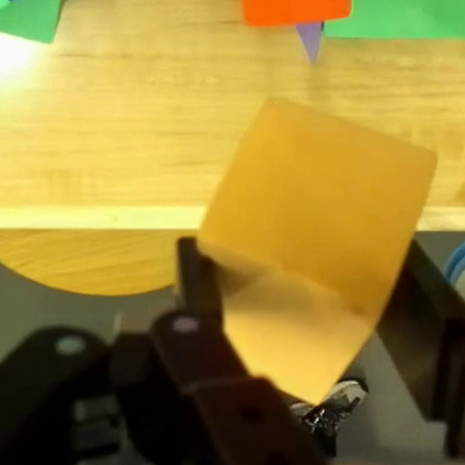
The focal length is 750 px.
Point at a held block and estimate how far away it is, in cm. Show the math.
Pixel: (329, 198)
Opposite edges: (206, 212), (393, 286)
Span in pixels = √((393 − 206)² + (286 − 212)²) = 201 px
Physical span ≈ 3.8 cm
Depth = focal length × physical span / span in pixels = 750 × 3.8 / 201 = 14.2 cm
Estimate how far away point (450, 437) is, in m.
0.133
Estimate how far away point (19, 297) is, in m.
2.013
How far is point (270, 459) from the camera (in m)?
0.087
